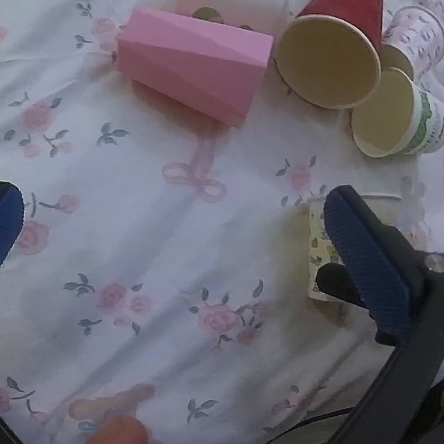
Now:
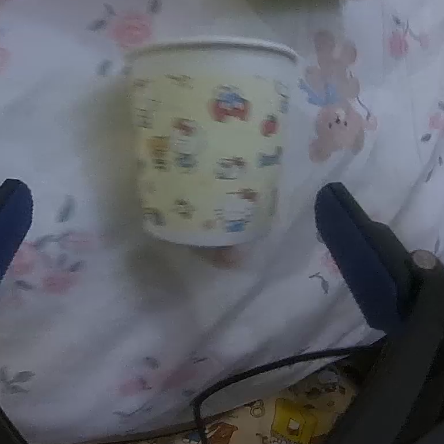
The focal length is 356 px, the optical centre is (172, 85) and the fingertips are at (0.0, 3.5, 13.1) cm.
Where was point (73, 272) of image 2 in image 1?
[256, 329]
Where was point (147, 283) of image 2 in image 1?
[299, 336]
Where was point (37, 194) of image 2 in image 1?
[241, 279]
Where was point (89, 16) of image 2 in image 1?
[276, 166]
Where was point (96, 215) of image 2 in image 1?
[274, 292]
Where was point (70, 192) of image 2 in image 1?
[261, 278]
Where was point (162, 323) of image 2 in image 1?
[304, 362]
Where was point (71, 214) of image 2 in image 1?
[261, 291]
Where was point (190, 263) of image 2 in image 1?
[323, 324]
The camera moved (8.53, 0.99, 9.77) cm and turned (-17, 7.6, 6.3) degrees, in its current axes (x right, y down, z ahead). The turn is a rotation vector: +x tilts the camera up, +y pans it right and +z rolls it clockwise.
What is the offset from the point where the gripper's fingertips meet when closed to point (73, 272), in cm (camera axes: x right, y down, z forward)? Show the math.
Same point in image 1: (256, 329)
Lens distortion: too large to triangulate
Estimated depth ≈ 13.7 cm
Right of the camera ≈ -4.4 cm
Down from the camera ≈ 8.3 cm
From the fingertips = (right, down, depth) - fingertips = (-4.4, 8.3, 13.7) - (0.0, 3.5, 13.1) = (-4.4, 4.8, 0.6) cm
Is that point where the fingertips would close? no
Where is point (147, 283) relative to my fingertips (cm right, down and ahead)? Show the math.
Same point in image 1: (299, 336)
Lens distortion: too large to triangulate
Estimated depth ≈ 14.5 cm
Right of the camera ≈ -1.1 cm
Down from the camera ≈ 9.1 cm
From the fingertips = (right, down, depth) - fingertips = (-1.1, 9.1, 14.5) - (0.0, 3.5, 13.1) = (-1.1, 5.6, 1.4) cm
Is that point where the fingertips would close? no
